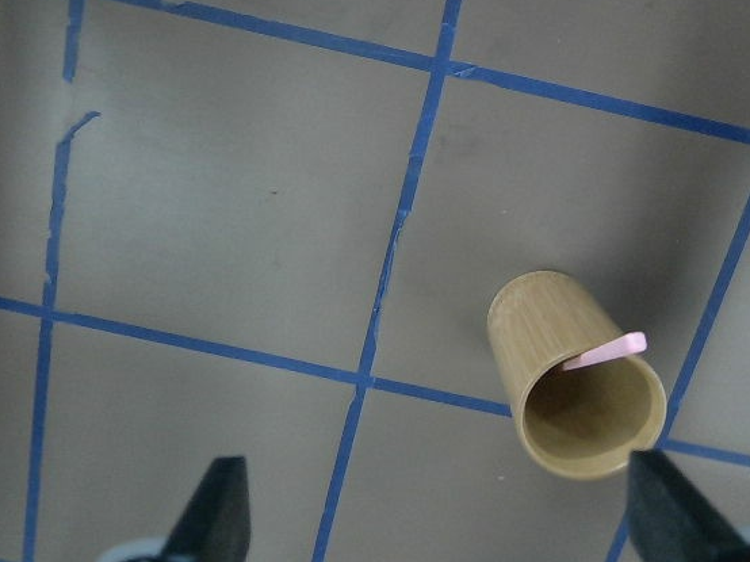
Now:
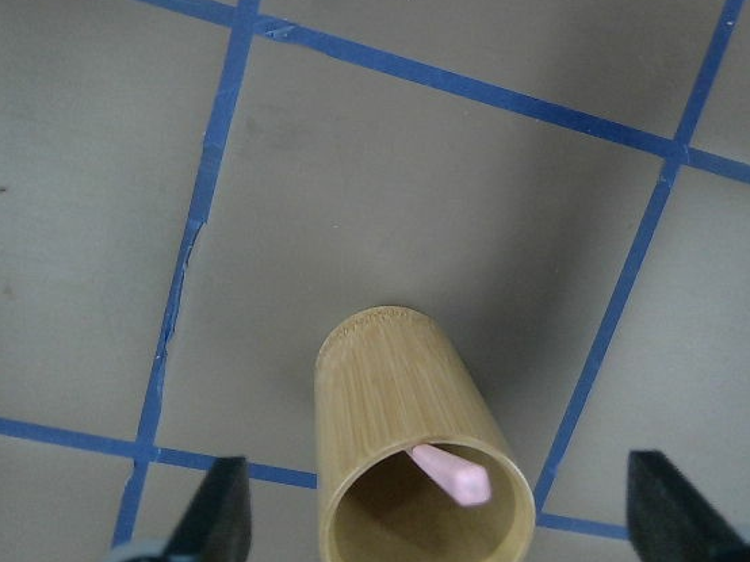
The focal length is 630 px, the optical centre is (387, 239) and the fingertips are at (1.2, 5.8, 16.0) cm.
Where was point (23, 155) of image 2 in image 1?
[288, 168]
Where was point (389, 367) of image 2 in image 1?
[553, 309]
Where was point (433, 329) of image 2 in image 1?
[580, 286]
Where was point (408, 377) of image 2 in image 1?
[569, 314]
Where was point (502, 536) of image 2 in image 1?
[641, 425]
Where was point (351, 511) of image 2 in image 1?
[530, 410]
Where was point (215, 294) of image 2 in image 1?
[416, 263]
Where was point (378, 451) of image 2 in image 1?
[556, 357]
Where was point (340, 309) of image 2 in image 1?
[506, 274]
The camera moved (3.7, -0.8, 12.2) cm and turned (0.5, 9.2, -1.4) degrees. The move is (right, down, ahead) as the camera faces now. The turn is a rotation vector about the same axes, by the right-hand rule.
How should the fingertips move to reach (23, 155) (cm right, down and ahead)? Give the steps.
Match in image 1: (288, 168)
Lens distortion: small
Without the rotation = (288, 168) rotated by (-0.5, -9.2, 1.4) degrees = (183, 167)
Disparity in x = 183 - 23 = 160 px
Pixels from centre = 183 - 387 = -204 px
Depth = (focal length * move right - pixels from centre * move ahead) / disparity = (630 * 3.7 - (-204) * 12.2) / 160 = (2331 - (-2488.8)) / 160 = 4819.8 / 160 = 30.1 cm
Right of the camera = (x - centre x) * depth / focal length = (23 - 387) * 30.1 / 630 = -17.4 cm
Down from the camera = (y - centre y) * depth / focal length = (155 - 239) * 30.1 / 630 = -4.0 cm
From the fingertips = (right, down, depth) - fingertips = (-17.4, -4.0, 30.1) - (1.2, 5.8, 16.0) = (-18.6, -9.8, 14.1) cm
Between the fingers? no
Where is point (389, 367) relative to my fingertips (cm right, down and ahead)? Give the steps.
Match in image 1: (553, 309)
Lens distortion: small
Without the rotation = (553, 309) rotated by (-0.5, -9.2, 1.4) degrees = (447, 315)
Disparity in x = 447 - 389 = 58 px
Pixels from centre = 447 - 387 = 60 px
Depth = (focal length * move right - pixels from centre * move ahead) / disparity = (630 * 3.7 - 60 * 12.2) / 58 = (2331 - 732) / 58 = 1599 / 58 = 27.6 cm
Right of the camera = (x - centre x) * depth / focal length = (389 - 387) * 27.6 / 630 = 0.1 cm
Down from the camera = (y - centre y) * depth / focal length = (367 - 239) * 27.6 / 630 = 5.6 cm
From the fingertips = (right, down, depth) - fingertips = (0.1, 5.6, 27.6) - (1.2, 5.8, 16.0) = (-1.1, -0.2, 11.6) cm
Between the fingers? no
